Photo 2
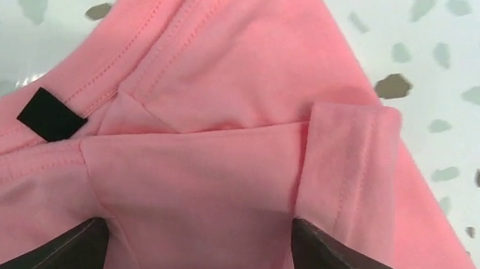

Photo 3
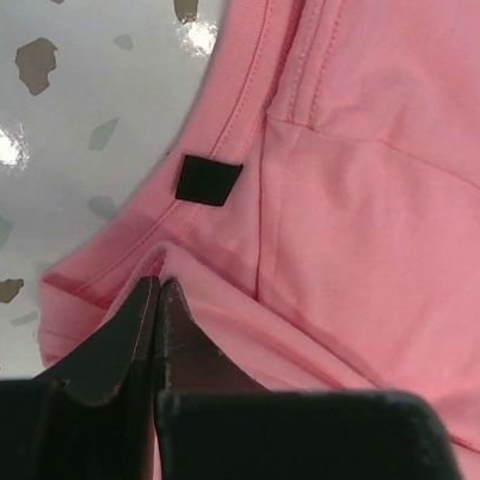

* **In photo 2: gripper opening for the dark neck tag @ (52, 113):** 2.0 cm
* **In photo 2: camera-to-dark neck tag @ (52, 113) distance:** 14.2 cm
